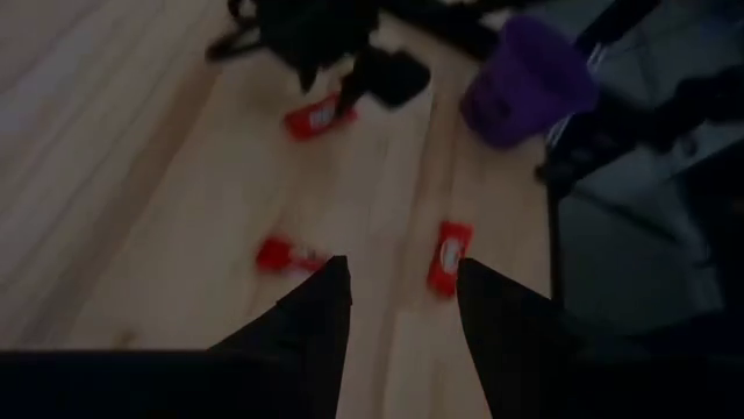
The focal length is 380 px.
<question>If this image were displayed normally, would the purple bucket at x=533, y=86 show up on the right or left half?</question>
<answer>Right</answer>
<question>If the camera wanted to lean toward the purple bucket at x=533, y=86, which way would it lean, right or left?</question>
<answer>Right</answer>
